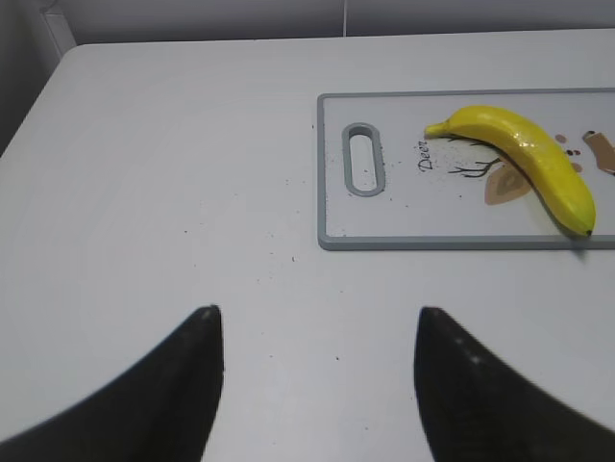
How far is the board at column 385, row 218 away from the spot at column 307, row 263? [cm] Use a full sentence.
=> The distance separating the board at column 385, row 218 and the spot at column 307, row 263 is roughly 8.6 cm.
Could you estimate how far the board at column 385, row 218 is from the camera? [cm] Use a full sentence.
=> Seen from the camera, the board at column 385, row 218 lies at a depth of 43.3 cm.
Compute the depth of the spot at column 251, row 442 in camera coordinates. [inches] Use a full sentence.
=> The depth of the spot at column 251, row 442 is 12.5 in.
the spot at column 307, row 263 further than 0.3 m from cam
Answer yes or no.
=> yes
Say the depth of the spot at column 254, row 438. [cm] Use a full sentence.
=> The z-distance from the camera to the spot at column 254, row 438 is 31.9 cm.
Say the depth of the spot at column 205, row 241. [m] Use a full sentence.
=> The depth of the spot at column 205, row 241 is 0.429 m.
